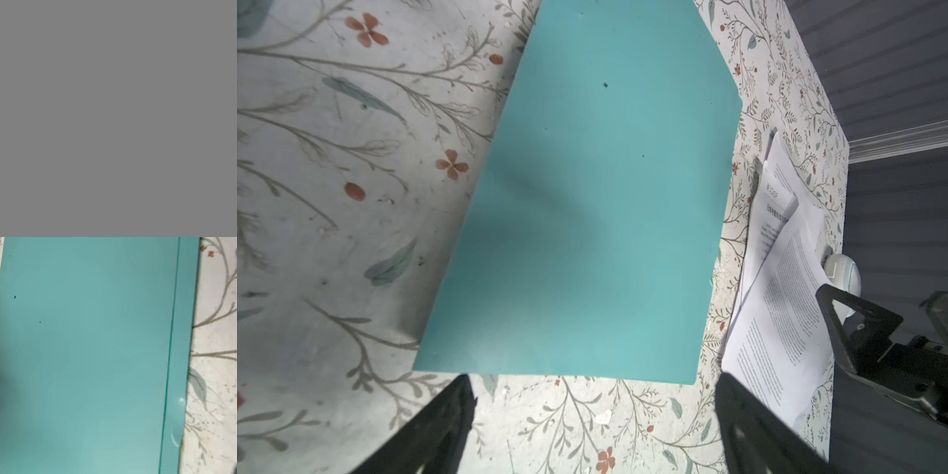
How far away does the surface at (119, 429) sit from the point where this was shot? 23.5 cm
Range to the surface at (49, 462)? 28.9 cm
If I'm looking through this camera, how far away is the surface at (135, 442)? 22.4 cm
depth check: the surface at (149, 242) vs the surface at (218, 358), which is farther the surface at (149, 242)
Taking depth into account, what's the distance between the surface at (177, 368) and the surface at (218, 358)? 2.6 cm
Which object has the greater depth, the surface at (37, 457) or the surface at (177, 368)? the surface at (37, 457)
